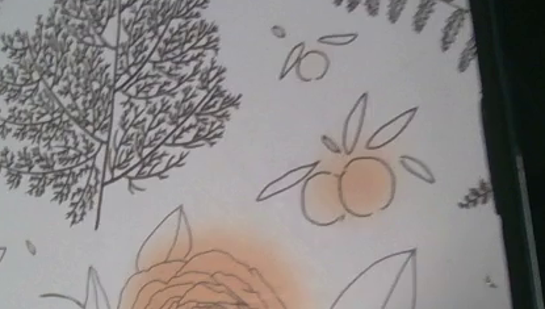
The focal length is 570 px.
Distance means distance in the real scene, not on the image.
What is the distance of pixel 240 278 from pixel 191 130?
0.03m

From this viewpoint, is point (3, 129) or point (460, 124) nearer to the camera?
point (460, 124)

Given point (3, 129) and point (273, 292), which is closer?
point (273, 292)

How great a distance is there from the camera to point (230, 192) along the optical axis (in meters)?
0.11

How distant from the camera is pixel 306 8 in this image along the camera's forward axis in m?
0.11

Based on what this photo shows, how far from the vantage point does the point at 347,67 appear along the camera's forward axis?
10.3 centimetres

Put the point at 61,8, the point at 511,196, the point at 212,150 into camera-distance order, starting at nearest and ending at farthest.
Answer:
the point at 511,196, the point at 212,150, the point at 61,8

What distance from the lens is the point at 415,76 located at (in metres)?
0.10

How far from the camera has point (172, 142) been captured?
116 millimetres

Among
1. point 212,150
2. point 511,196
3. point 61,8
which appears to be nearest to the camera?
point 511,196

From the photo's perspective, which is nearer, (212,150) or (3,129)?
(212,150)

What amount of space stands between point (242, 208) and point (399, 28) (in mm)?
43

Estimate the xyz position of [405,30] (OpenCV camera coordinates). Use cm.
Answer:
(2.3, -2.1, 9.9)

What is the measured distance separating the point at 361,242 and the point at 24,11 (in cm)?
9.5

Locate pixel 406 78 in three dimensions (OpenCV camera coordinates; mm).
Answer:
(23, -13, 98)

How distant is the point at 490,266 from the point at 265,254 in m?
0.04

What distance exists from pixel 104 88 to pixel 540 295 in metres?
0.10

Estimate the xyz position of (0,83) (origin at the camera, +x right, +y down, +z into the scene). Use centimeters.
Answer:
(-6.2, -1.6, 13.8)

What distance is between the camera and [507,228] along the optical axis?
0.09 m

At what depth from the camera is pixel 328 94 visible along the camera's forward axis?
0.10 meters

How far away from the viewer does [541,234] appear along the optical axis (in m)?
0.08

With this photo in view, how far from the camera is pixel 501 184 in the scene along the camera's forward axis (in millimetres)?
88

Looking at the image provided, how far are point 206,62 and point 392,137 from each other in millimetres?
41
